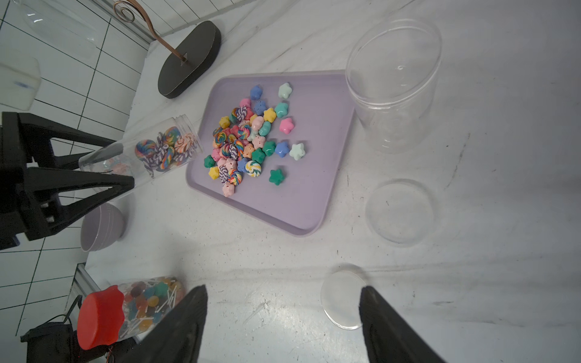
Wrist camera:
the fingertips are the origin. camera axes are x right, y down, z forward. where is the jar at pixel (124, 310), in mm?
[-228, 123, 197]
